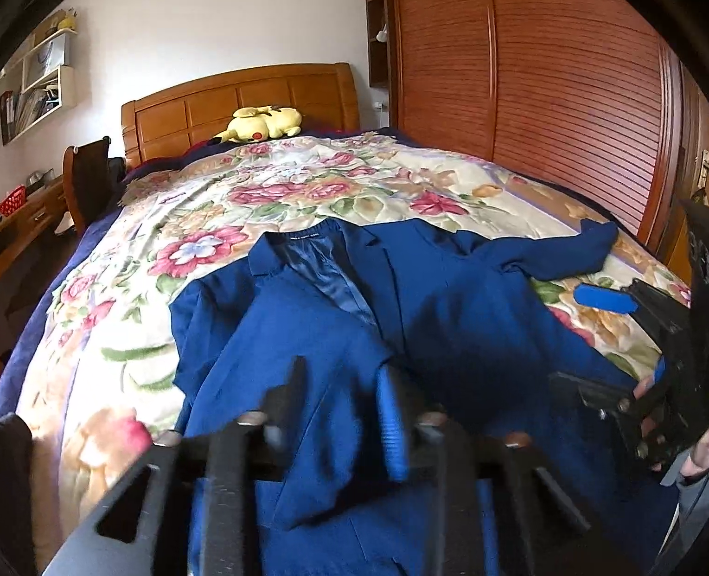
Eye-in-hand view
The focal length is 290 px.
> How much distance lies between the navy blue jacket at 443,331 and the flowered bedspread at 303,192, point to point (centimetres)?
58.2
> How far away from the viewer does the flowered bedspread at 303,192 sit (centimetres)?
74.2
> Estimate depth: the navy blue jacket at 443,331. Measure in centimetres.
30.7
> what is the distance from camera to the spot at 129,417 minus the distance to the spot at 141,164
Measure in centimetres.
-89.0
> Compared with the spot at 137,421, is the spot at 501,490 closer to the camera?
yep
